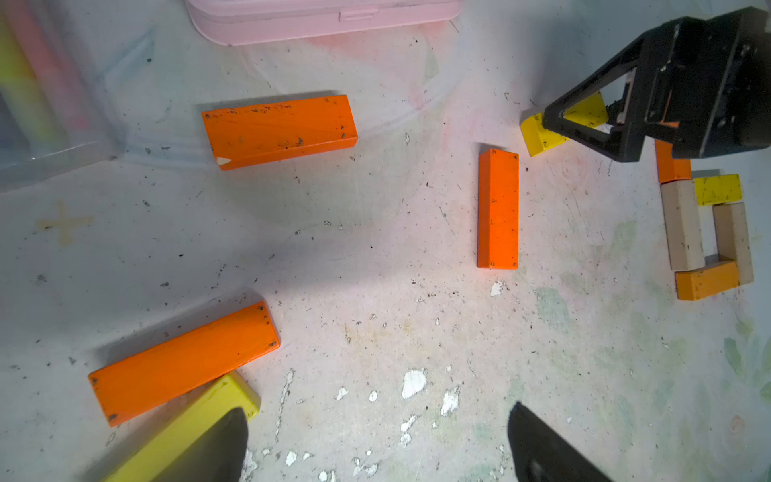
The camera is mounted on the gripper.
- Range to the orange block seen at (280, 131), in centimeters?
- 16.6 cm or so.
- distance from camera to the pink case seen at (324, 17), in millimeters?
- About 171 mm from the camera.
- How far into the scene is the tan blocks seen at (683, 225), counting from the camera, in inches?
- 11.0 in.
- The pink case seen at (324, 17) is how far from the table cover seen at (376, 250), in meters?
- ~0.143 m
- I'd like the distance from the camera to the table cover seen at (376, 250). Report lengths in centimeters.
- It's roughly 19.5 cm from the lens.
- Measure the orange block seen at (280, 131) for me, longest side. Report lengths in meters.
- 0.087 m, roughly.
